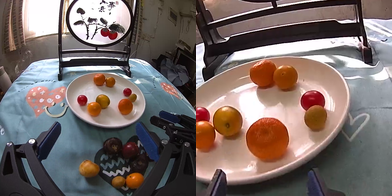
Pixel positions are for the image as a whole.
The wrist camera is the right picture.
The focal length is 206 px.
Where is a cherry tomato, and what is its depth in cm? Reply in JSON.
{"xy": [312, 99], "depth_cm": 24.7}
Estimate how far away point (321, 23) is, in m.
0.382
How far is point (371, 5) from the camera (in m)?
0.801
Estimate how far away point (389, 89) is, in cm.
25.7
